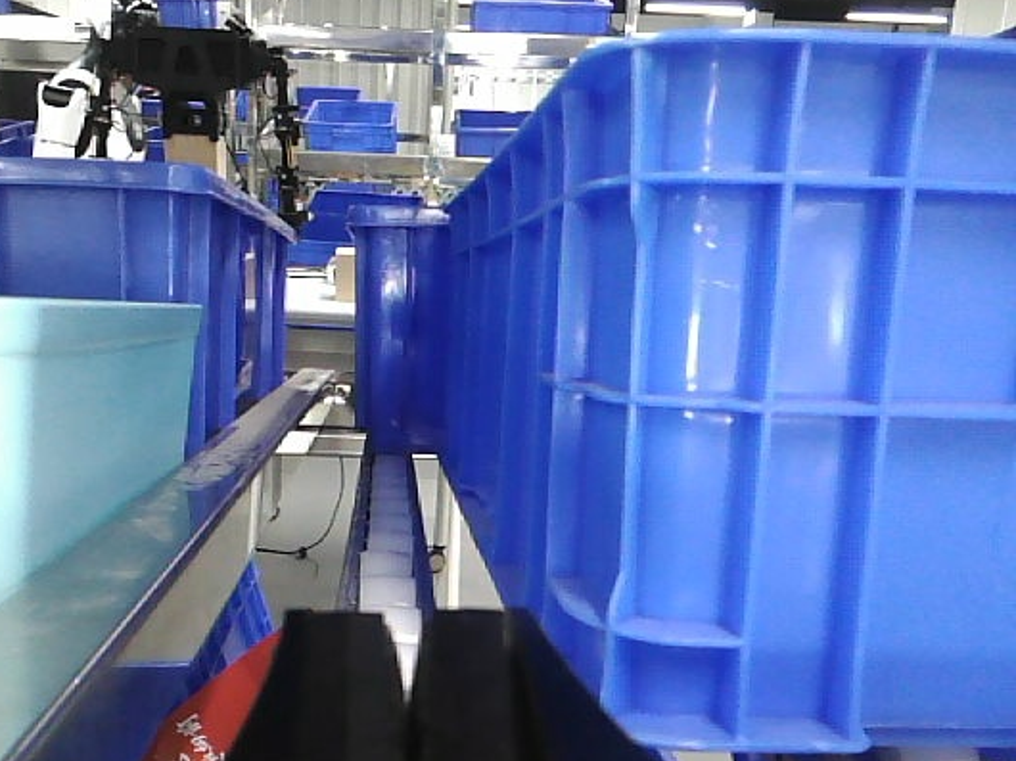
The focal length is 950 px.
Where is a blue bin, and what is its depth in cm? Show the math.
Location: (737, 466)
Edges: (729, 33), (729, 748)
Span in pixels = 748 - 33 = 715 px
Real span ≈ 16.9 cm
Depth = focal length * real span / span in pixels = 950 * 16.9 / 715 = 22.5 cm
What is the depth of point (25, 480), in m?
0.29
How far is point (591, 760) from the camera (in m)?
0.08
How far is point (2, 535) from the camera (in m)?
0.29
